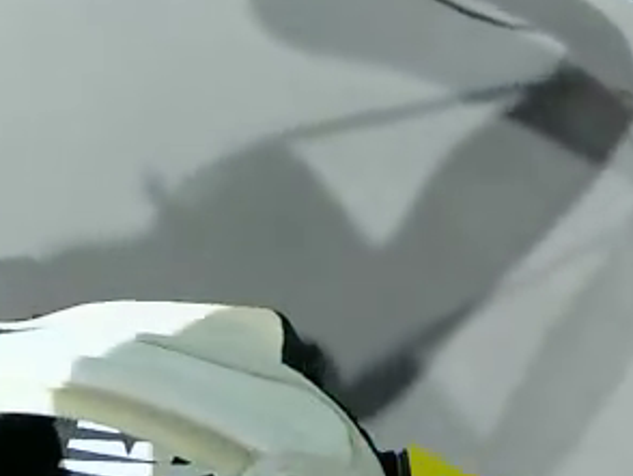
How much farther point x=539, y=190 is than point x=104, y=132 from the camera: 59 mm.
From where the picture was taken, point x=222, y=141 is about 309 mm away.
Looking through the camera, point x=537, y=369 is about 327 mm away.
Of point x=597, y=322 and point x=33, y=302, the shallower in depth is point x=33, y=302.
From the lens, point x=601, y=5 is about 421 mm away.
